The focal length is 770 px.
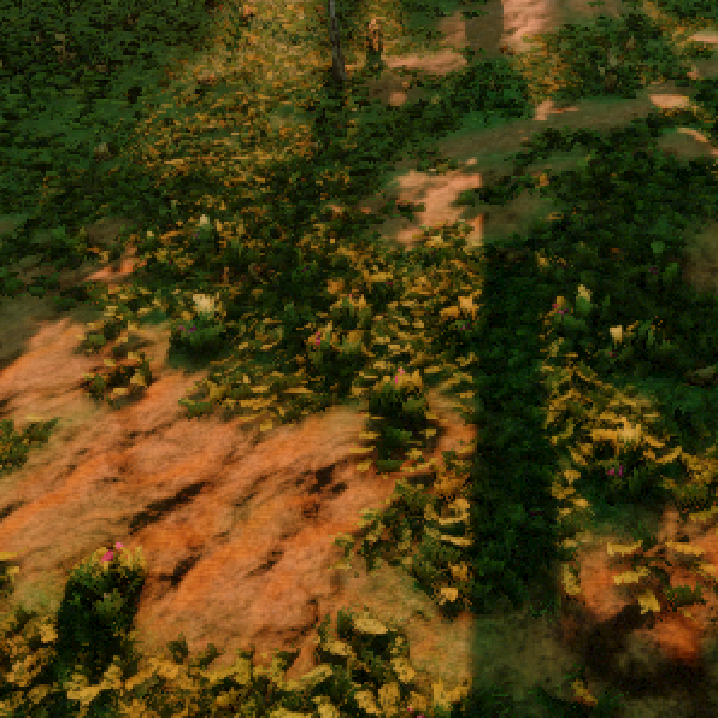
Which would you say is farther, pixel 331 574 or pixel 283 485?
pixel 283 485

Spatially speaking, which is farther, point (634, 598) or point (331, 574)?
point (331, 574)

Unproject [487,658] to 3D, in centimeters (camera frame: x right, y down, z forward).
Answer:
(97, 220, 573)

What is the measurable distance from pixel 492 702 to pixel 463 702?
30cm

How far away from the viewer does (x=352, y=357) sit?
350 inches

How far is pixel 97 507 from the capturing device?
7.73m

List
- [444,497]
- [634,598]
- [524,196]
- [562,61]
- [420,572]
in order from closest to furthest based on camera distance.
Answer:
[634,598] → [420,572] → [444,497] → [524,196] → [562,61]

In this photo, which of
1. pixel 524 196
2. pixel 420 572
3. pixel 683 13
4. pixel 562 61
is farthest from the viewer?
pixel 683 13

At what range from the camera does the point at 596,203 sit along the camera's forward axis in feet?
36.9

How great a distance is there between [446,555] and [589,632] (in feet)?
4.17

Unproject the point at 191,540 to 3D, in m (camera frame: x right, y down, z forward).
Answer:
(-1.46, 1.61, 7.17)

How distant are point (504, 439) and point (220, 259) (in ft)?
19.3

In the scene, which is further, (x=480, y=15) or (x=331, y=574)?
(x=480, y=15)

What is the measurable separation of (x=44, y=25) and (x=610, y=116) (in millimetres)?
15691

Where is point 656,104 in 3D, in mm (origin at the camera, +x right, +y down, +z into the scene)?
(6091, -5182, 14963)

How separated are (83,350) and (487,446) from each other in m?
5.53

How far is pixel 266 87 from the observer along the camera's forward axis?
17839 millimetres

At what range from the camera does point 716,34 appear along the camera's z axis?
18.7 m

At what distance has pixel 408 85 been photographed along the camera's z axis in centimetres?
1755

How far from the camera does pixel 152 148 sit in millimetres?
16294

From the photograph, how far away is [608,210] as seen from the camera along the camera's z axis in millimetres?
10999

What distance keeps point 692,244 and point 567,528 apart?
529cm

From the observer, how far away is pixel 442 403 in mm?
8173
